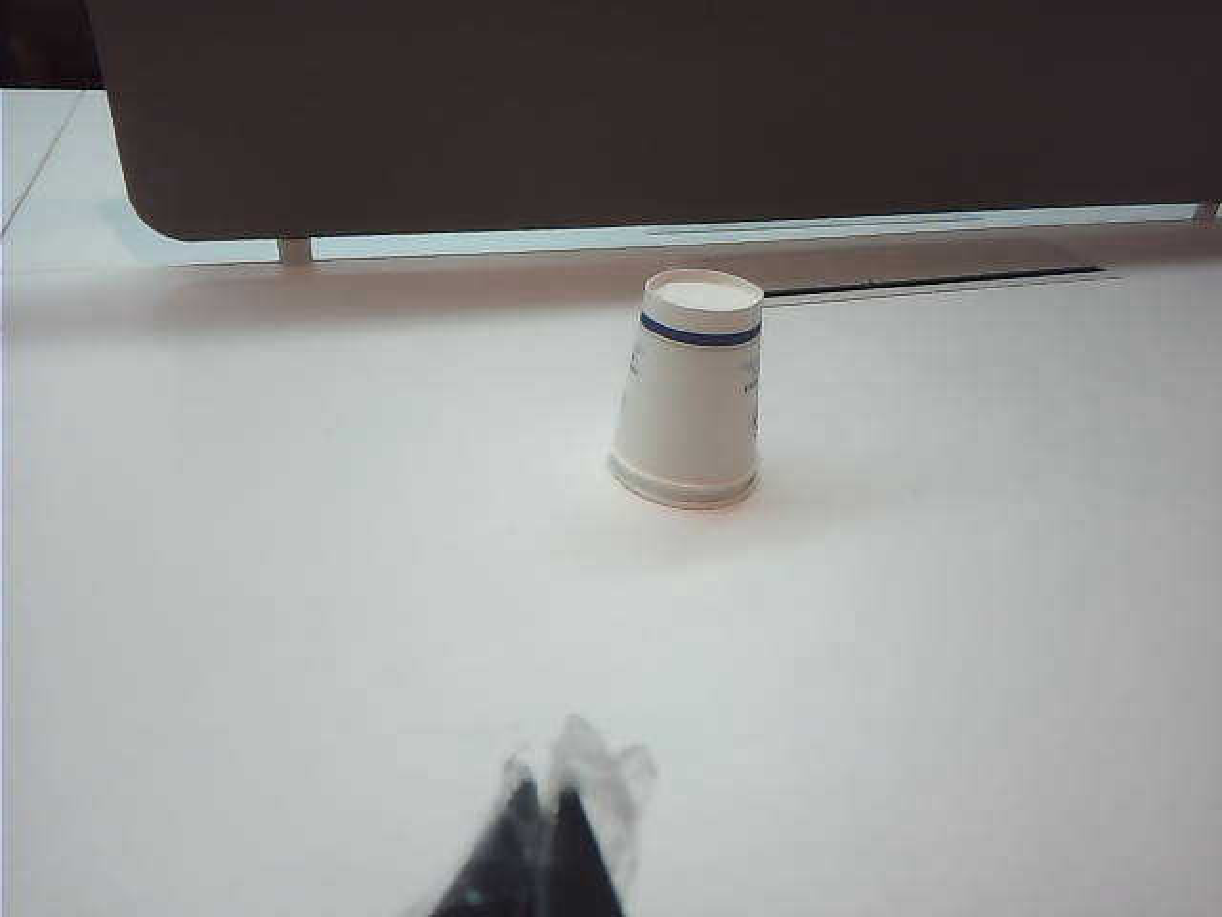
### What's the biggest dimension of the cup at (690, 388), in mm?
It's about 111 millimetres long.

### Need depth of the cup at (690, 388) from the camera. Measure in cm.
About 38.7 centimetres from the camera.

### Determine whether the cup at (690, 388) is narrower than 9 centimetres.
yep

